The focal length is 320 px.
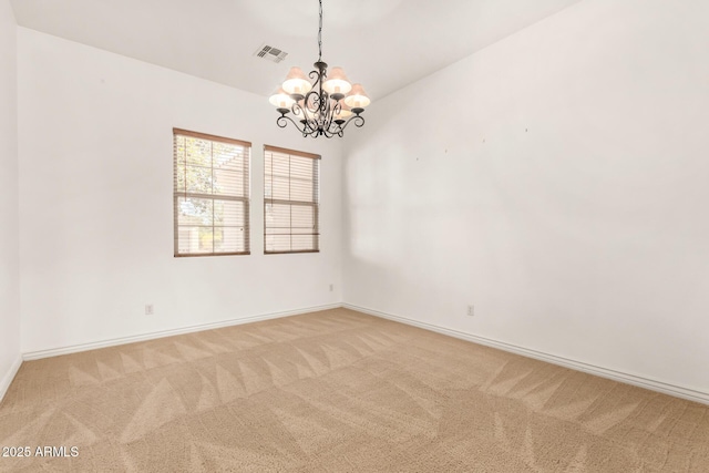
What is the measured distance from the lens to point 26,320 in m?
3.11

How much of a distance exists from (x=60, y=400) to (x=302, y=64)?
12.6 feet

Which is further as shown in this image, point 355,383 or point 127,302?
point 127,302

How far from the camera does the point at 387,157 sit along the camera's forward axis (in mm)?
4688

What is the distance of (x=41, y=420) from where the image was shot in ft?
6.82

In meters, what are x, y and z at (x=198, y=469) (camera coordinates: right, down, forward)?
(-0.80, 1.19, 1.64)

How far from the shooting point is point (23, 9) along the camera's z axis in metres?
2.88

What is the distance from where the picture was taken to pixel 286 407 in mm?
2248

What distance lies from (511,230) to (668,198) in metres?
1.19

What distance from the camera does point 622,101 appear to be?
262 centimetres

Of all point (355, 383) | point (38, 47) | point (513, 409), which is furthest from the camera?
point (38, 47)

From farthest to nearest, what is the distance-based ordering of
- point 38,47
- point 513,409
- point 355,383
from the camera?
point 38,47, point 355,383, point 513,409

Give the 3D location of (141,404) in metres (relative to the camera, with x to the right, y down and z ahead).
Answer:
(-1.51, 1.20, 2.27)

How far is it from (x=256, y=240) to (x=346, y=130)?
7.92 feet

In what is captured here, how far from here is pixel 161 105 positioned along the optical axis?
382 cm

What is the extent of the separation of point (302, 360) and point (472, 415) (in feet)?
5.30

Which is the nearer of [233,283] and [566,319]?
[566,319]

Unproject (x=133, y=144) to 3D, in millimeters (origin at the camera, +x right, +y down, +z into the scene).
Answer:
(-2510, -1044, 3635)

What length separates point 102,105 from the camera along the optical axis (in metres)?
3.47

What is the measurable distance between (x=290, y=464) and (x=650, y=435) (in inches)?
83.9

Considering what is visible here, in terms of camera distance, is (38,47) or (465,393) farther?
(38,47)

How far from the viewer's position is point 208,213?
4180mm

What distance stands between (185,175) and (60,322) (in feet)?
6.57
